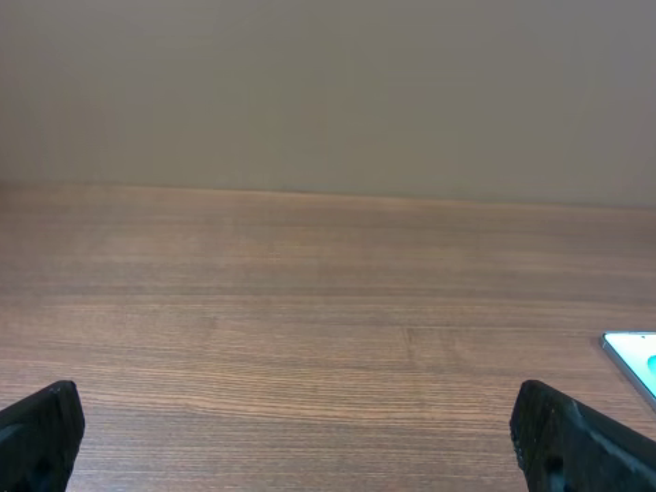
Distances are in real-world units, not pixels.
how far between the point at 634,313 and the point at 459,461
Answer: Going straight from the point at 634,313 to the point at 459,461 covers 0.262 m.
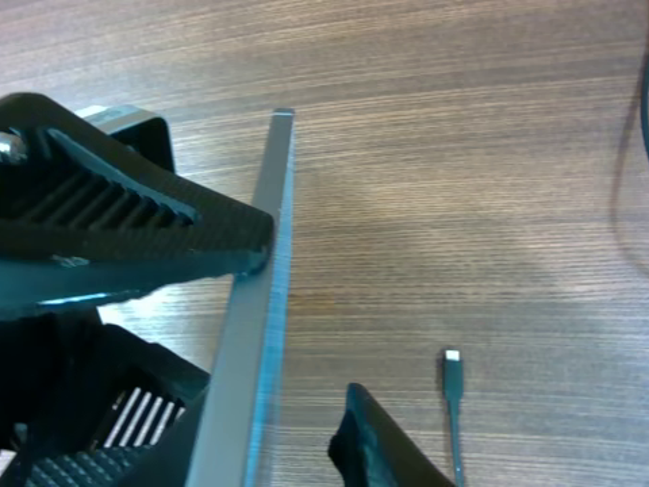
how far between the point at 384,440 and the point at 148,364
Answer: Going straight from the point at 384,440 to the point at 148,364 covers 0.110 m.
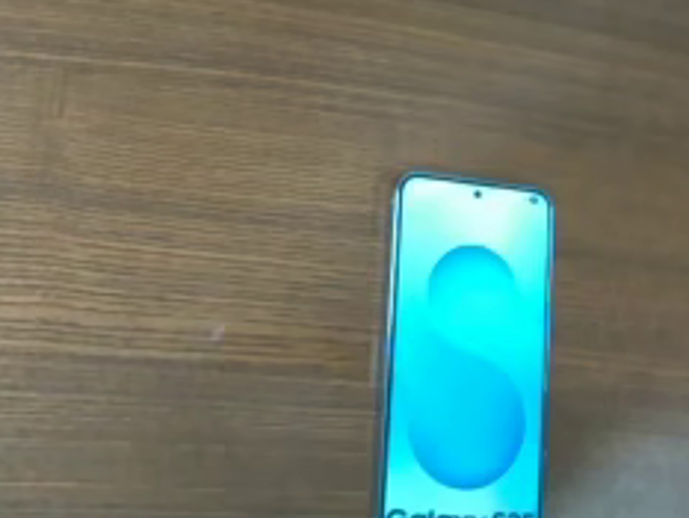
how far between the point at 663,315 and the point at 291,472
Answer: Going straight from the point at 663,315 to the point at 291,472 covers 0.182 m.
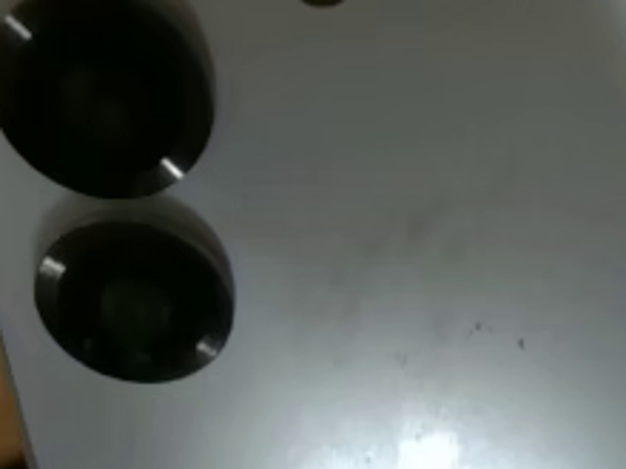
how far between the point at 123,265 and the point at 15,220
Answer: Going straight from the point at 123,265 to the point at 15,220 covers 0.009 m.
